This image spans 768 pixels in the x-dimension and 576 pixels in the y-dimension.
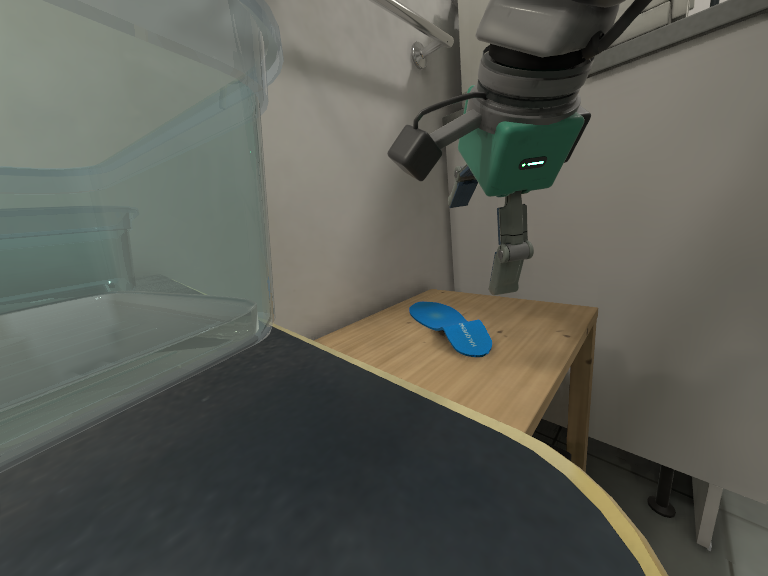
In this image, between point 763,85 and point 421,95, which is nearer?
point 763,85

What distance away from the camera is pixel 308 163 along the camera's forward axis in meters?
0.430

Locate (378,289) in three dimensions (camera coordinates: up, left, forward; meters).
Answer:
(-0.003, 0.011, 0.563)

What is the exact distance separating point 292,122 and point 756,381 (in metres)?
0.814

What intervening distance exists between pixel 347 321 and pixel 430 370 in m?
0.230

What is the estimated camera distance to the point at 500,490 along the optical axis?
1.11 inches

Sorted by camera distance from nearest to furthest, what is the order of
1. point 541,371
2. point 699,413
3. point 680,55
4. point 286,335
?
point 286,335
point 541,371
point 680,55
point 699,413

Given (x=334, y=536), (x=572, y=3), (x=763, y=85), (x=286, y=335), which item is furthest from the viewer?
(x=763, y=85)

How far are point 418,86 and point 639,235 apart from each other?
51.9 cm

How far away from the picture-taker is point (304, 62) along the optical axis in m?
0.411

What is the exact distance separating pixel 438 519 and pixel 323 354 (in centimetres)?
4.2

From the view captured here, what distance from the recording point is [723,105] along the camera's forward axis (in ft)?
1.247

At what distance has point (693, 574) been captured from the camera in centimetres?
48.9

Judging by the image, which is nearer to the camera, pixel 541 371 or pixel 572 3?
pixel 572 3

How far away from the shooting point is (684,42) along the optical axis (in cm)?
39.1

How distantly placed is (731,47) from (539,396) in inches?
21.23

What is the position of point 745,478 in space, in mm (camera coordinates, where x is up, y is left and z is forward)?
(-320, -607, 458)

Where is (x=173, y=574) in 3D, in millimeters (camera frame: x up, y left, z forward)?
(-26, 19, 24)

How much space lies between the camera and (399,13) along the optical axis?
442 mm

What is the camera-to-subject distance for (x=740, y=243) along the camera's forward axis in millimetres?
400

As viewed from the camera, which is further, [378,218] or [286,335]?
[378,218]

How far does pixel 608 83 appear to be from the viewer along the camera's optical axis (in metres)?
0.453

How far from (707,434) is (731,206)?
38.8 cm
